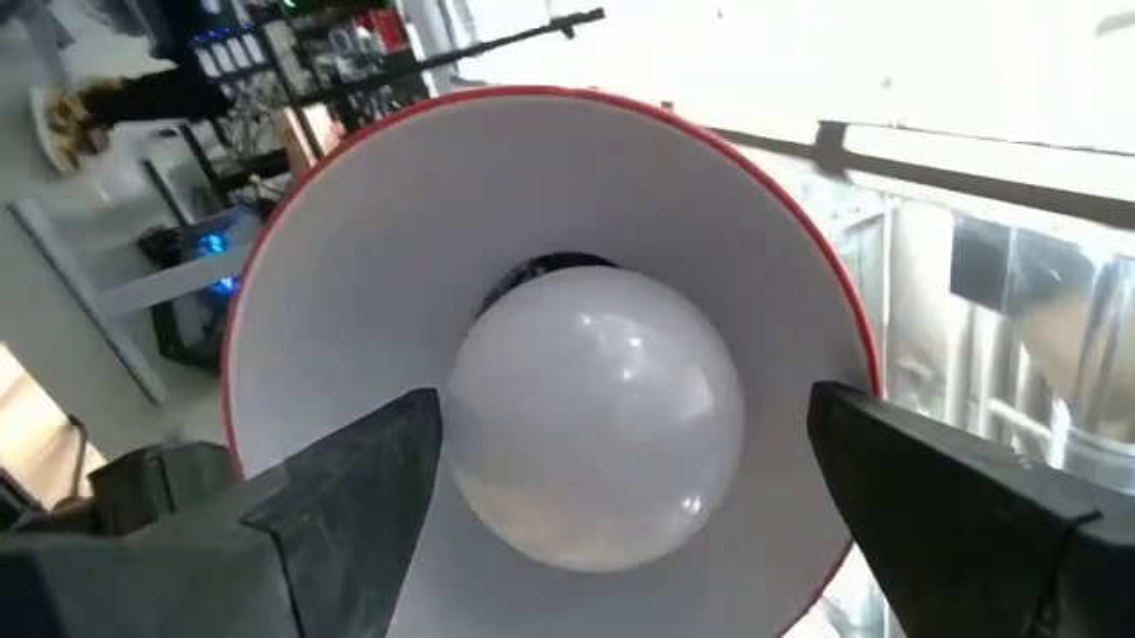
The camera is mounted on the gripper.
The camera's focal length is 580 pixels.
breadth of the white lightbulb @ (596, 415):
5.7 centimeters
